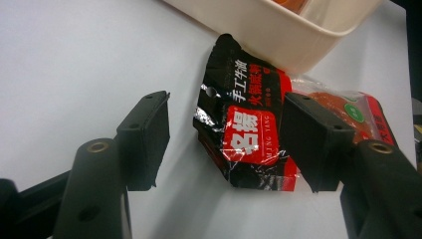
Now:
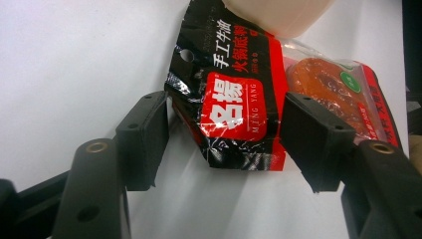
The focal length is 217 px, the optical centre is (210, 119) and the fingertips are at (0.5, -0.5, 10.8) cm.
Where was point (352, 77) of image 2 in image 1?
[356, 108]
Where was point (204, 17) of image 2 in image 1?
[224, 59]
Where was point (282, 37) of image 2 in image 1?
[291, 73]
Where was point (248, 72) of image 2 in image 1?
[262, 105]
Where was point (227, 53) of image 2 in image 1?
[244, 88]
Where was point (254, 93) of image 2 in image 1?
[267, 123]
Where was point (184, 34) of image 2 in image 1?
[208, 74]
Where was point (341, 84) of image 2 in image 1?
[345, 114]
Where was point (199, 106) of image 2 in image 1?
[221, 135]
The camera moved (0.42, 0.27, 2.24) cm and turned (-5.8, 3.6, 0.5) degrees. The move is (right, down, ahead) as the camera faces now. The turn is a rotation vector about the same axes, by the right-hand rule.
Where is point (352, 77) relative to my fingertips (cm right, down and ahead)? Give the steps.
In image 1: (356, 108)
Lens distortion: small
Corrected for the turn = (356, 108) rotated by (5.8, -3.6, -0.5) degrees = (338, 85)
Shift in x = 338 − 352 = -14 px
Pixels from centre = 338 − 210 = 128 px
Depth = (focal length × move right − pixels from centre × move ahead) ÷ shift = (217 × 0.42 − 128 × 2.24) ÷ (-14) = (91.14 − 286.72) ÷ (-14) = -195.58 ÷ (-14) = 14.0 cm
Right of the camera ≈ 9.3 cm
Down from the camera ≈ -2.8 cm
Offset = (right, down, depth) − fingertips = (9.3, -2.8, 14.0) − (0.5, -0.5, 10.8) = (8.8, -2.3, 3.2) cm
Between the fingers? no
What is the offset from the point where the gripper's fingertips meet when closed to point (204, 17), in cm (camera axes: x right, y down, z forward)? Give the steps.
In image 1: (224, 59)
Lens distortion: small
Corrected for the turn = (224, 59) rotated by (5.8, -3.6, -0.5) degrees = (210, 35)
Shift in y = 35 − 17 = 18 px
Pixels from centre = 35 − 119 = -84 px
Depth = (focal length × move down − pixels from centre × move ahead) ÷ shift = (217 × 0.27 − (-84) × 2.24) ÷ 18 = (58.59 − (-188.16)) ÷ 18 = 246.75 ÷ 18 = 13.7 cm
Right of the camera = (x − centre x) × depth ÷ focal length = (204 − 210) × 13.7 ÷ 217 = -0.4 cm
Down from the camera = (y − centre y) × depth ÷ focal length = (17 − 119) × 13.7 ÷ 217 = -6.4 cm
Offset = (right, down, depth) − fingertips = (-0.4, -6.4, 13.7) − (0.5, -0.5, 10.8) = (-0.9, -5.9, 2.9) cm
Between the fingers? no
